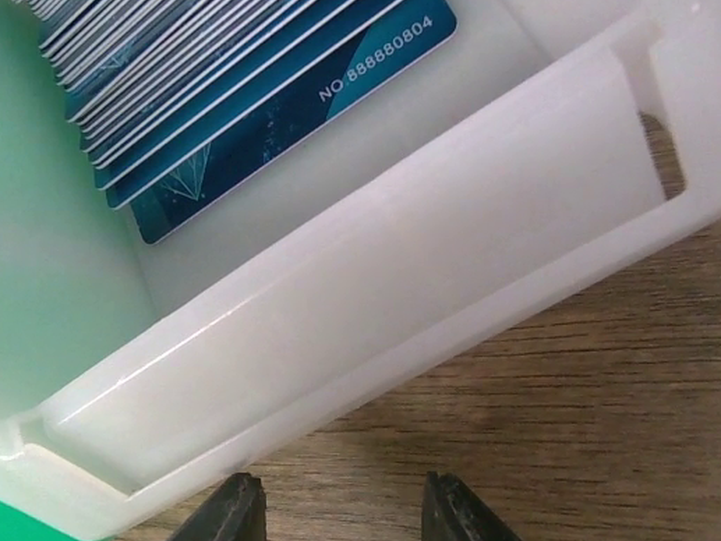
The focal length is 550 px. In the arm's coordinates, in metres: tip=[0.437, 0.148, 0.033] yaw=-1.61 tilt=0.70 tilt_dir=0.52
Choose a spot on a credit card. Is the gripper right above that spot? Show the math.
Credit card: at (367, 60)
Spot straight below the gripper: (377, 491)
Offset right in the image: about 0.004 m
Offset up in the image: about 0.085 m
Image right, in the arm's axes = (cos(yaw), sin(yaw)) = (cos(-1.61), sin(-1.61)) = (-0.039, -0.999)
Image up, in the arm's axes = (-sin(yaw), cos(yaw)) = (0.999, -0.039)
Move = offset right * image right + offset up * image up = 0.004 * (-0.039, -0.999) + 0.085 * (0.999, -0.039) = (0.085, -0.007) m
Goal = tip + move = (0.437, 0.148) + (0.085, -0.007) = (0.522, 0.141) m
Length of the move = sqrt(0.085^2 + (-0.007)^2) = 0.085 m
Lined up (within 0.02 m)? 0.085 >= 0.02, so no
